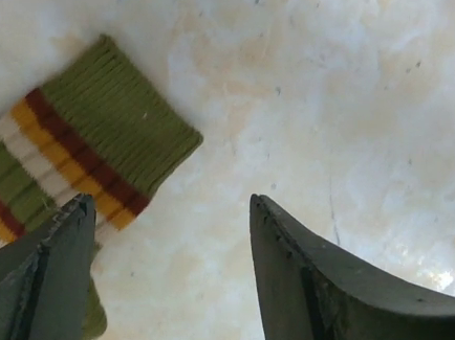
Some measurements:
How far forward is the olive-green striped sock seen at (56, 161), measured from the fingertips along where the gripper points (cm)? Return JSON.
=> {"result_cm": 4.4}
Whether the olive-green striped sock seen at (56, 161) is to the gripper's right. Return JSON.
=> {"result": false}
